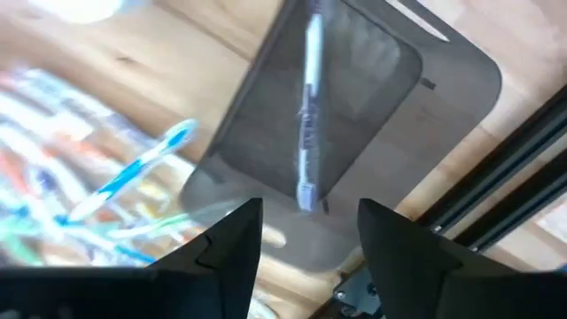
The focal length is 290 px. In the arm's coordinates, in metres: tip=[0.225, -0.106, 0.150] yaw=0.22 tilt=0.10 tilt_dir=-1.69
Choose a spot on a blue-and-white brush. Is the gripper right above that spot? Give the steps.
Blue-and-white brush: at (306, 115)
Spot straight below the gripper: (302, 102)
Gap right in the image ≈ 0.004 m
Gap up in the image ≈ -0.012 m
Image right, in the arm's axes = (cos(yaw), sin(yaw)) = (cos(0.22), sin(0.22)) = (0.976, 0.218)
Image up, in the arm's axes = (-sin(yaw), cos(yaw)) = (-0.218, 0.976)
Move = gap right × image right + gap up × image up = 0.004 × (0.976, 0.218) + (-0.012) × (-0.218, 0.976) = (0.007, -0.011) m
Target = tip + move = (0.225, -0.106) + (0.007, -0.011) = (0.232, -0.117) m
Distance to move = √(0.007² + (-0.011)²) = 0.013 m
Lined up (within 0.02 m)? 0.013 < 0.02, so yes
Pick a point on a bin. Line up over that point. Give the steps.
Bin: at (355, 97)
Spot straight below the gripper: (302, 102)
Gap right in the image ≈ 0.045 m
Gap up in the image ≈ 0.004 m
Image right, in the arm's axes = (cos(yaw), sin(yaw)) = (cos(0.22), sin(0.22)) = (0.976, 0.218)
Image up, in the arm's axes = (-sin(yaw), cos(yaw)) = (-0.218, 0.976)
Move = gap right × image right + gap up × image up = 0.045 × (0.976, 0.218) + 0.004 × (-0.218, 0.976) = (0.043, 0.014) m
Target = tip + move = (0.225, -0.106) + (0.043, 0.014) = (0.268, -0.092) m
Distance to move = √(0.043² + 0.014²) = 0.045 m
Lined up before the move (within 0.02 m)? 0.045 ≥ 0.02, so no
